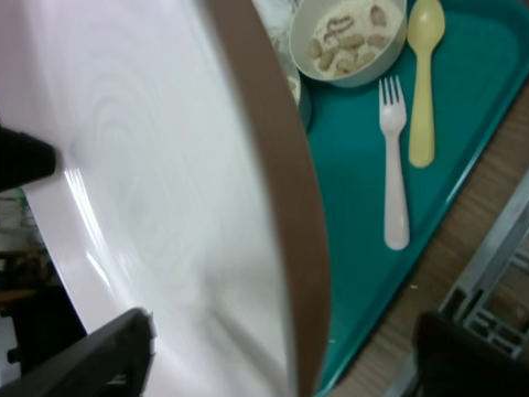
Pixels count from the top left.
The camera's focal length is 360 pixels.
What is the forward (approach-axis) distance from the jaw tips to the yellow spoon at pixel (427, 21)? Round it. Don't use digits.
Twenty-nine centimetres
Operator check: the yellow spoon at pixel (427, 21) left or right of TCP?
Right
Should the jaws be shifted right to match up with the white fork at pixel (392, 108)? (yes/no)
Yes
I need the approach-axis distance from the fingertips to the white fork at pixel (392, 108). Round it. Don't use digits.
Twenty-seven centimetres
